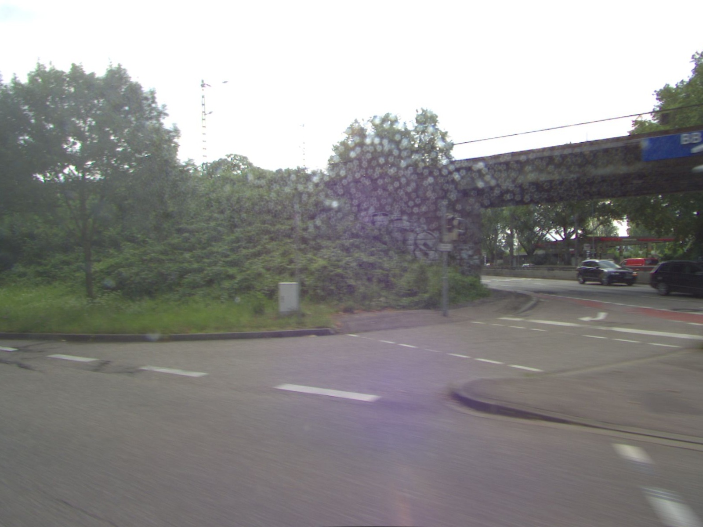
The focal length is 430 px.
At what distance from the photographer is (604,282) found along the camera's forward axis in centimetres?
2632

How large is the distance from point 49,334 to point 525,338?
478 inches

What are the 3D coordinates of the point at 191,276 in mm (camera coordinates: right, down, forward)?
(-6378, 504, 17586)

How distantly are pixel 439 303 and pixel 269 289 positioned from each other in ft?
22.5

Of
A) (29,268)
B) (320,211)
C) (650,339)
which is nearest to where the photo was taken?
(650,339)

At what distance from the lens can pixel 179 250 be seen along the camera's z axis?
68.8ft

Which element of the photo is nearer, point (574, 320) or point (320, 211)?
point (574, 320)

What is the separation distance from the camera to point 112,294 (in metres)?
18.5

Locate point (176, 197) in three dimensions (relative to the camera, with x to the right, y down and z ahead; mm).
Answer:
(-6727, -2441, 16991)

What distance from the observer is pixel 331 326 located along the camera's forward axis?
12308mm

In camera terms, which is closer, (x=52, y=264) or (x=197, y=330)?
(x=197, y=330)

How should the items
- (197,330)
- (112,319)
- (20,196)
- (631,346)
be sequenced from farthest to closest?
(20,196) > (112,319) > (197,330) > (631,346)

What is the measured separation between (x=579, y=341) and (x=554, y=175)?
542 inches

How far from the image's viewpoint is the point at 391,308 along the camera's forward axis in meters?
15.5

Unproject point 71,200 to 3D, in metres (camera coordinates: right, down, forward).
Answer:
(-10.63, -2.32, 16.95)

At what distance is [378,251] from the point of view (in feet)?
73.4

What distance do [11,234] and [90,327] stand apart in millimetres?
21916

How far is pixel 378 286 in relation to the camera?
1761cm

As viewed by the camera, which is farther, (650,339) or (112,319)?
(112,319)

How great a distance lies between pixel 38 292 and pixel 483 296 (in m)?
20.3

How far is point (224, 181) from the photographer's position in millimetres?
27580

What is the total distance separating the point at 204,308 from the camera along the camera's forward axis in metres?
13.3

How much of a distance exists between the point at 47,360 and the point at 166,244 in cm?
1318
